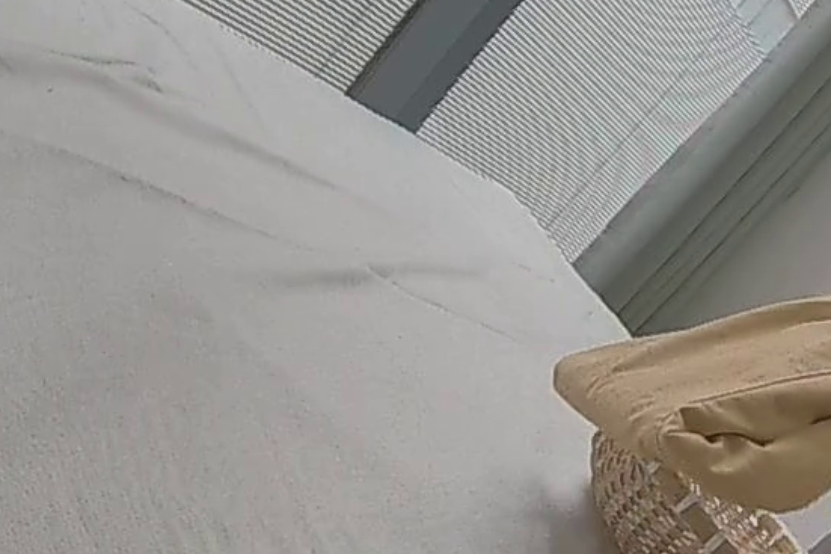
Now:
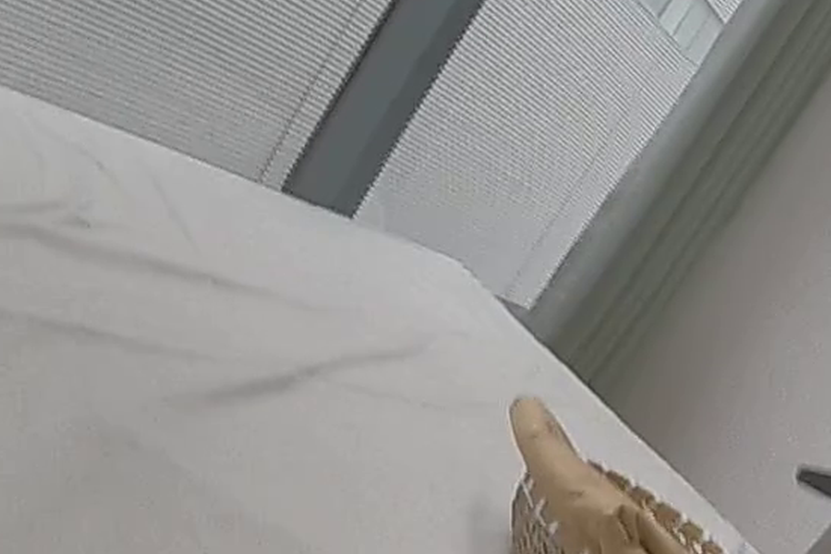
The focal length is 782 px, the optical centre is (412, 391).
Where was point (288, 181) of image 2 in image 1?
[351, 91]
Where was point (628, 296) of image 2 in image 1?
[679, 255]
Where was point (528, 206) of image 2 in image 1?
[593, 148]
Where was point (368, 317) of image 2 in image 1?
[435, 231]
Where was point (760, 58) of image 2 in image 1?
out of view
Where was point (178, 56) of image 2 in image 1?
out of view
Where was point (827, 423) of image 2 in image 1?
out of view
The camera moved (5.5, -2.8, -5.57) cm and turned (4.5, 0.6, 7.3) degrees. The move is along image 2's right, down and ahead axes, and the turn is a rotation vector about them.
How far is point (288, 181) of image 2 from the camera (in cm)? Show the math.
In image 1: (351, 91)
Lens distortion: too large to triangulate
Depth by eye ~ 157.8 cm
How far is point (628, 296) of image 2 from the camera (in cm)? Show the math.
In image 1: (679, 255)
Lens distortion: too large to triangulate
Depth by eye ~ 204.4 cm
